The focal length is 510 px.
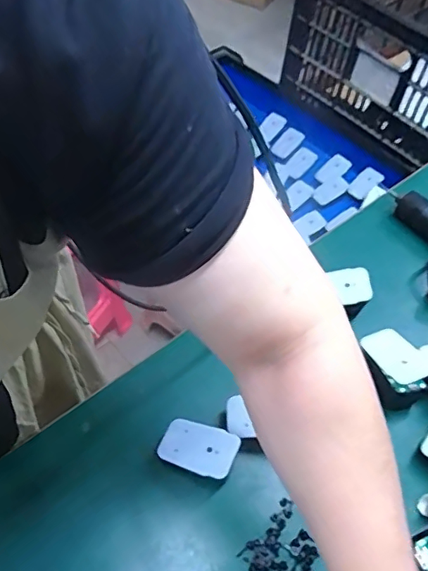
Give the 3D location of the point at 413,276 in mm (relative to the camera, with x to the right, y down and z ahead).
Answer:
(237, -7, 640)

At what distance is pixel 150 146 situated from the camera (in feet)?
0.662

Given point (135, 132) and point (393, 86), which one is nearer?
point (135, 132)

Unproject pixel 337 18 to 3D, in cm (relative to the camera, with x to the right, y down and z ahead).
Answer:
(23.2, -50.3, 107.6)

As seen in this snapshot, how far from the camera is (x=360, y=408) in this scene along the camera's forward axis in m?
0.282

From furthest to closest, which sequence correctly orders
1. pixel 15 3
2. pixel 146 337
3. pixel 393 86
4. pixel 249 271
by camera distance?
pixel 146 337
pixel 393 86
pixel 249 271
pixel 15 3

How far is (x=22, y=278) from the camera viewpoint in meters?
0.231

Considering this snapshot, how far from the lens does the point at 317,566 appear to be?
1.383 feet

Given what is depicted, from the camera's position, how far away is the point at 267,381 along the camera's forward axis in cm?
29.7

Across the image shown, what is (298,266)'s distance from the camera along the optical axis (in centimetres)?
27.9

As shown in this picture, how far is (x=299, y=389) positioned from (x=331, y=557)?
111mm

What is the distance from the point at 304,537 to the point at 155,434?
0.165 m

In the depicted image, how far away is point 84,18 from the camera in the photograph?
0.559ft

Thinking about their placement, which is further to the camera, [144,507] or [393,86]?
[393,86]

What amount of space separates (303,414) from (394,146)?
926 millimetres

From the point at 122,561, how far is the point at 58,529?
2.77 inches

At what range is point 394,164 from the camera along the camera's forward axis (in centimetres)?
109.2

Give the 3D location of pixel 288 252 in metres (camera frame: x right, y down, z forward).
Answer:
(0.039, -0.016, 0.278)

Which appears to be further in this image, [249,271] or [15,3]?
[249,271]

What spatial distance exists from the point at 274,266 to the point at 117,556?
0.314 meters

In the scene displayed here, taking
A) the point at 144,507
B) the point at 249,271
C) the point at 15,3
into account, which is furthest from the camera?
the point at 144,507

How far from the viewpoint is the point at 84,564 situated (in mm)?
422
